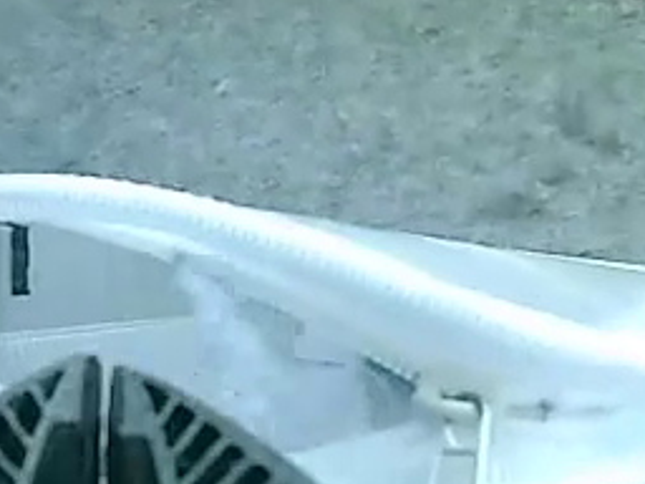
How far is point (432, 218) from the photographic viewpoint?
0.38 metres

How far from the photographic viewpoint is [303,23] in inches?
18.13

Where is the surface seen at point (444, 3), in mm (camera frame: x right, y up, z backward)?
(48, 93, -449)

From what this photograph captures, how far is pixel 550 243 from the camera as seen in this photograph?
1.190 ft

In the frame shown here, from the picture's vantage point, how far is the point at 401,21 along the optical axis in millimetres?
448

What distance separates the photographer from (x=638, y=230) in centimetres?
35.9

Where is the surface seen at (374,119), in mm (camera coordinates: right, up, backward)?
(19, 45, -416)

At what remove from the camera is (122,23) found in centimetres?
49.0

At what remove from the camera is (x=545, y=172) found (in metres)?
0.38

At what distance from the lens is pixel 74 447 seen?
4.65 inches

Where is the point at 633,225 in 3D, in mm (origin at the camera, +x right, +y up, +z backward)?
(94, 5, -360)

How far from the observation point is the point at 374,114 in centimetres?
41.8
